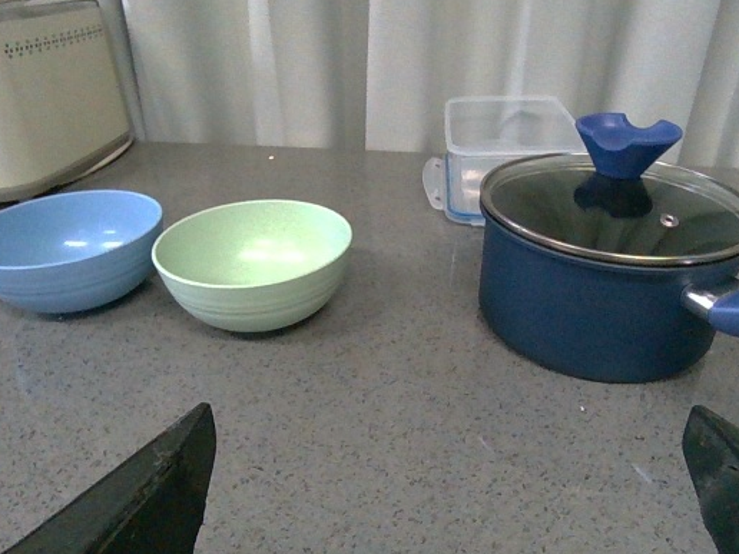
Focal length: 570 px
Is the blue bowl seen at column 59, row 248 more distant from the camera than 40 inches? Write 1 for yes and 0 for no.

0

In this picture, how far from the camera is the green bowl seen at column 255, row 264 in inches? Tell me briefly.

17.6 inches or so.

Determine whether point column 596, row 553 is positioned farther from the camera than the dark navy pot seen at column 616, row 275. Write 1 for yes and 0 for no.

0

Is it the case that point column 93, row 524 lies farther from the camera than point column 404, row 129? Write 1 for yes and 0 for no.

0

